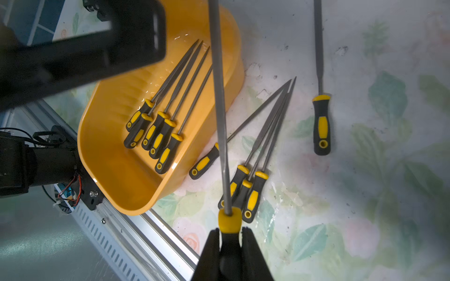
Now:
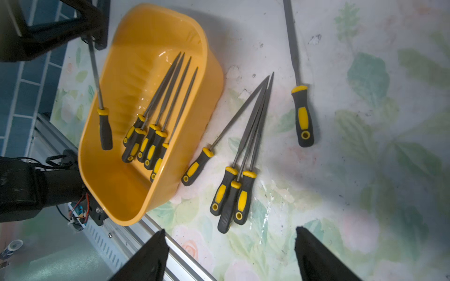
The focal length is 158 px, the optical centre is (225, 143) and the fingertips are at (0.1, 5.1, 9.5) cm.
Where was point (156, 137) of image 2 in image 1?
[164, 126]
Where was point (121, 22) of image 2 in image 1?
out of view
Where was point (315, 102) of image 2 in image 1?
[334, 112]
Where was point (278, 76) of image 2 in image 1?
[300, 81]
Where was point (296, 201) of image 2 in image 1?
[305, 205]
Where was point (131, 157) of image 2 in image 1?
[134, 143]
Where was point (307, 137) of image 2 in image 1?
[325, 146]
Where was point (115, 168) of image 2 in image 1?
[115, 153]
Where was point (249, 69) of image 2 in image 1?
[271, 70]
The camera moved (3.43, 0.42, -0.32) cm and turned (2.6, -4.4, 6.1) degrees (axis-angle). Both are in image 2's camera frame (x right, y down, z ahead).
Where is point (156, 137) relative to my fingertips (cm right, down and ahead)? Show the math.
Same point in image 1: (164, 126)
Lens distortion: small
With the camera's turn undone = (164, 126) rotated by (-2.6, 4.4, -6.1) degrees = (177, 139)
Parallax in x = 177 - 156 = 21 px
Pixels from centre = 177 - 225 = -48 px
Depth = (focal length * move right - pixels from centre * move ahead) / parallax = (158 * 3.43 - (-48) * (-0.32)) / 21 = (541.94 - 15.36) / 21 = 526.58 / 21 = 25.1 cm
Right of the camera = (x - centre x) * depth / focal length = (156 - 225) * 25.1 / 158 = -11.0 cm
Down from the camera = (y - centre y) * depth / focal length = (137 - 143) * 25.1 / 158 = -1.0 cm
From the fingertips = (right, down, depth) - fingertips = (-11.0, -1.0, 25.1) - (0.1, 5.1, 9.5) = (-11.1, -6.1, 15.6) cm
Between the fingers? no
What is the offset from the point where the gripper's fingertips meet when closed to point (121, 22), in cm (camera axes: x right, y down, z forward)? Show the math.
Same point in image 1: out of view, so can't triangulate
Depth: about 20.9 cm
Right of the camera: about -13.8 cm
Down from the camera: about -15.1 cm
From the fingertips = (right, down, depth) - fingertips = (-13.8, -15.1, 20.9) - (0.1, 5.1, 9.5) = (-13.9, -20.2, 11.4) cm
Between the fingers? no
